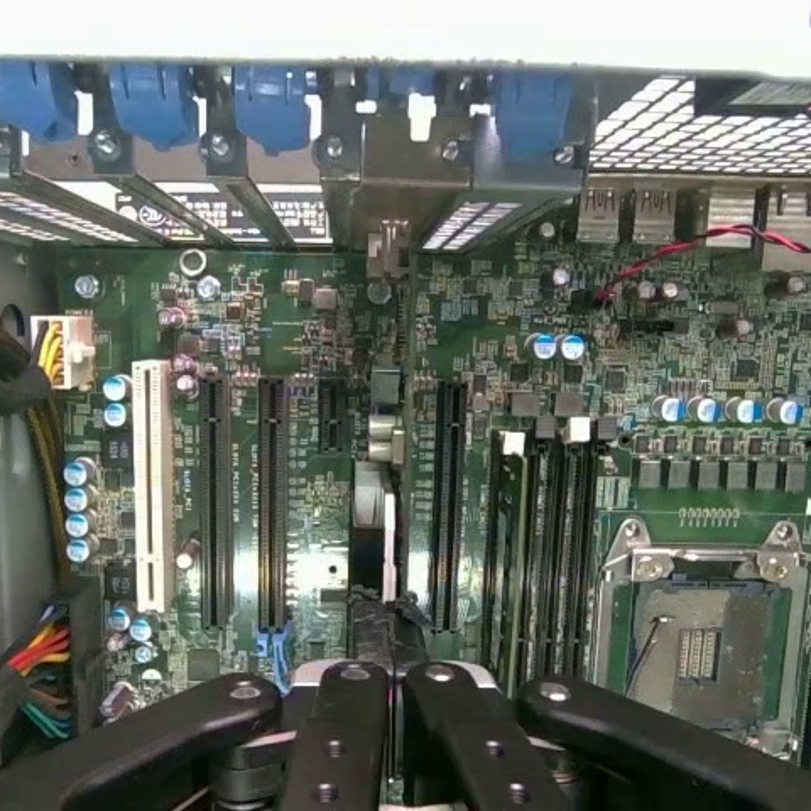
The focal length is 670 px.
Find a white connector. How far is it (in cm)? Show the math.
Location: (147, 490)
Edges: (151, 360), (157, 610)
Apparent span = sqrt((157 - 151)^2 + (610 - 360)^2) = 250 px
Physical span: about 8.5 cm
Depth = focal length * physical span / apparent span = 670 * 8.5 / 250 = 22.8 cm
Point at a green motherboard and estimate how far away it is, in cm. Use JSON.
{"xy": [507, 338], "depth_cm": 22.9}
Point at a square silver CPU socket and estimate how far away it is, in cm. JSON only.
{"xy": [702, 627], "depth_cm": 24.1}
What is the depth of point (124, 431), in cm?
23.0
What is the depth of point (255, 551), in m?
0.24
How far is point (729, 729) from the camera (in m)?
0.25
